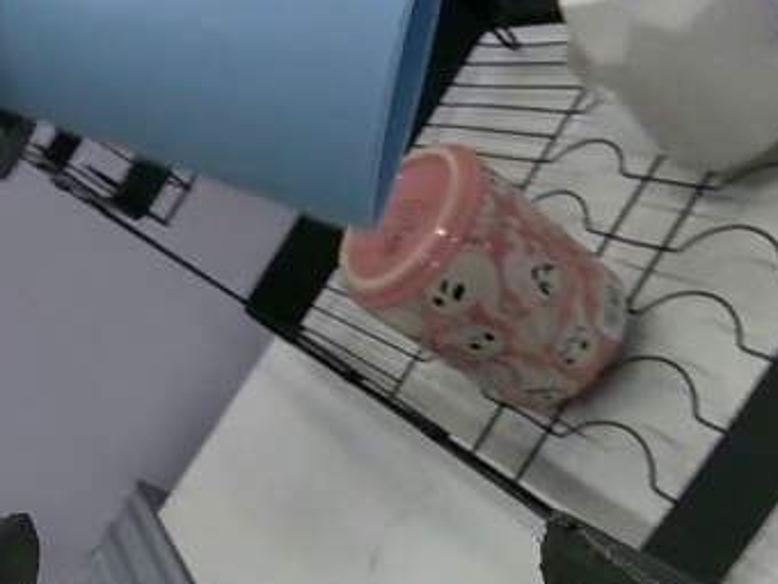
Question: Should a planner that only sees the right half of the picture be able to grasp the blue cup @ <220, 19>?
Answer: no

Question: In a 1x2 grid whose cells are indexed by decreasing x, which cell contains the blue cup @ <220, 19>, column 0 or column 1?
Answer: column 1

